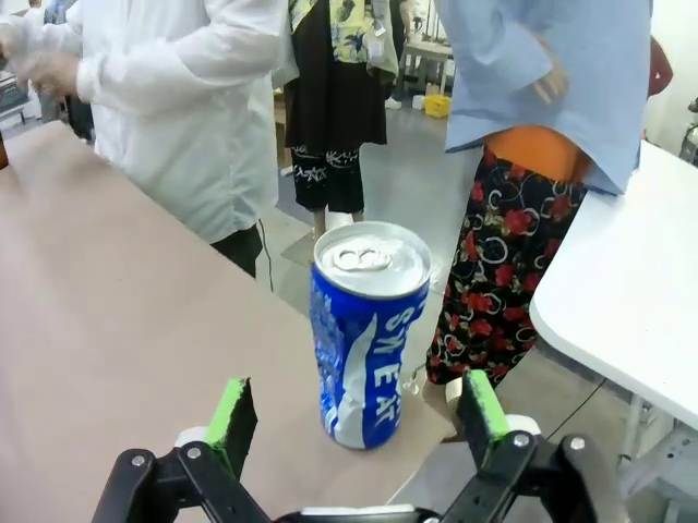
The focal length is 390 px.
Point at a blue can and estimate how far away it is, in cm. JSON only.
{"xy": [370, 328], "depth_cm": 16.3}
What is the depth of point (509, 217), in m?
0.653
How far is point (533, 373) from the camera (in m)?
1.291
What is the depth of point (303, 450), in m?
0.222
